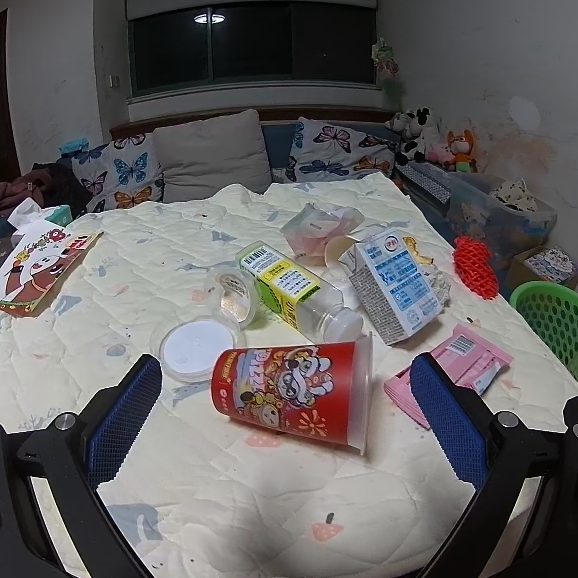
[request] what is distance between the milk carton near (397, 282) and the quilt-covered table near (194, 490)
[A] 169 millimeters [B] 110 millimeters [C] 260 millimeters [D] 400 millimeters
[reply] C
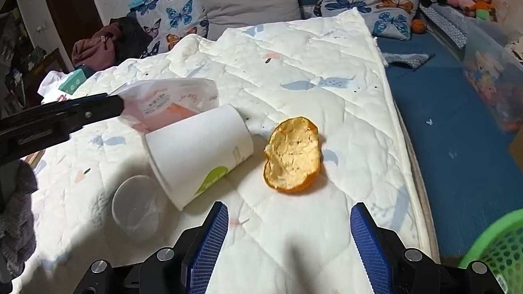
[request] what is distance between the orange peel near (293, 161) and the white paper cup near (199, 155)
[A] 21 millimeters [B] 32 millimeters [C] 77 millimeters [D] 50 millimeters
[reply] C
